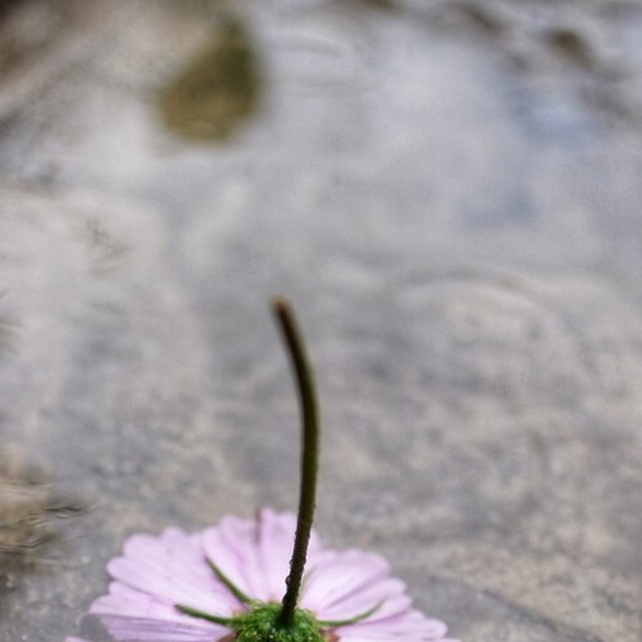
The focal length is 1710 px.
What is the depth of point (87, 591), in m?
0.327
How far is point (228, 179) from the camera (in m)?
0.442
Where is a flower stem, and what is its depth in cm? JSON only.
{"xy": [306, 455], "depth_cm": 26.9}
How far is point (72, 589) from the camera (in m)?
0.327
